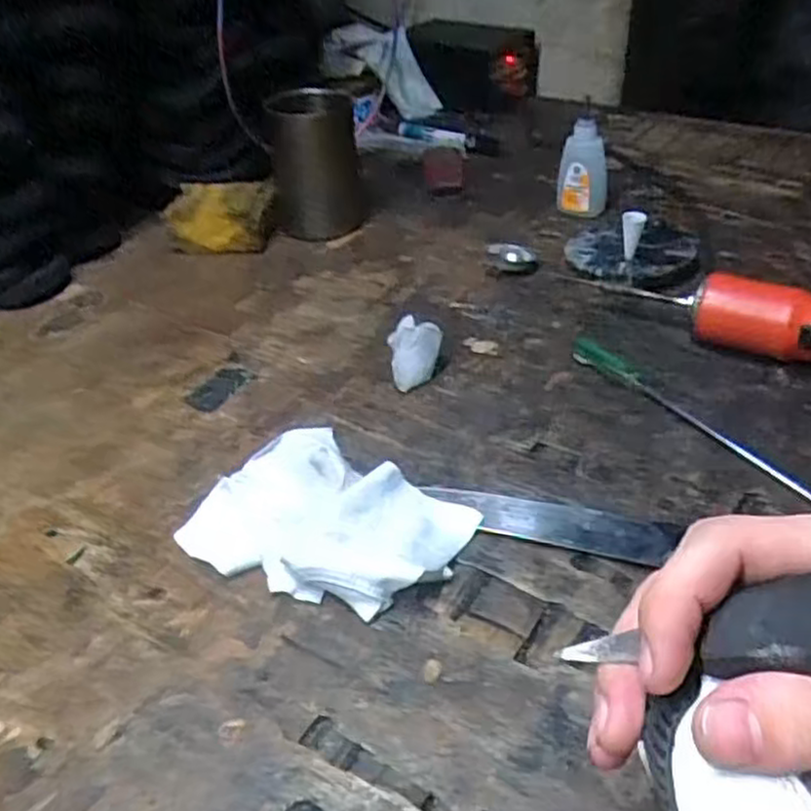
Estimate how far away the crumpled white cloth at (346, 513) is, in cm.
39.0
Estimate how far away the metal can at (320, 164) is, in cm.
67.5
